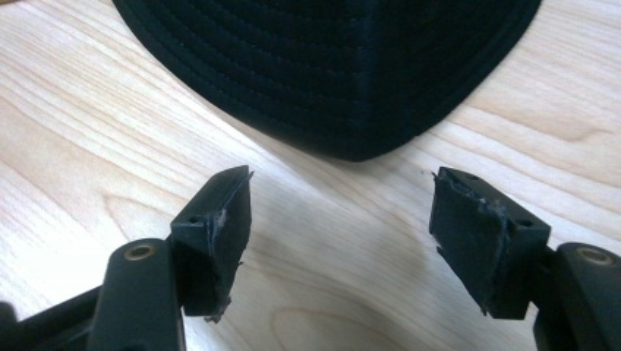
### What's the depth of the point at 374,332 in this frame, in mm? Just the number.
103

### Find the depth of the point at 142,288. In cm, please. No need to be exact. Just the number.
6

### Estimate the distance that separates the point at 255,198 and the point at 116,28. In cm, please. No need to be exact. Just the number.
12

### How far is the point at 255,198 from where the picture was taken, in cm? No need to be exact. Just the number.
12

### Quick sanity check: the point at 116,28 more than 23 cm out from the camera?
Nope

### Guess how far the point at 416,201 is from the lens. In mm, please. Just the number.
120

